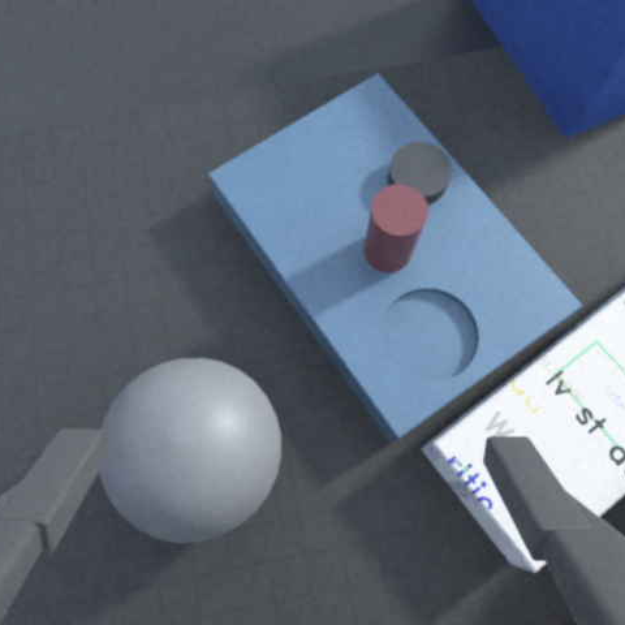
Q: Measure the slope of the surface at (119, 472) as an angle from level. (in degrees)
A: 39 deg
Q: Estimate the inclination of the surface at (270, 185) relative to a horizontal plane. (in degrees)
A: 0 deg
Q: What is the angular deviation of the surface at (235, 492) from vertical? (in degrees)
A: 40 deg
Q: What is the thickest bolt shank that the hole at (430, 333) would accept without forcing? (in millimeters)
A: 34 millimetres
